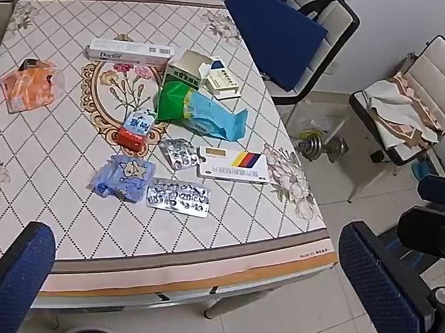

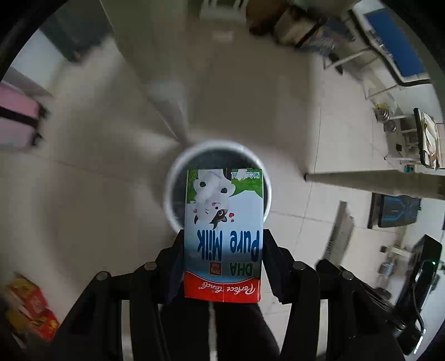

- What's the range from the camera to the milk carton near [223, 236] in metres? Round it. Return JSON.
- {"answer_m": 0.10}
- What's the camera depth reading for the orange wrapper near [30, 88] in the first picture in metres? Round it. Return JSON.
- {"answer_m": 0.67}
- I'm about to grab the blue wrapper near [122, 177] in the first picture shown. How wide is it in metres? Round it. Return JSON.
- {"answer_m": 0.09}
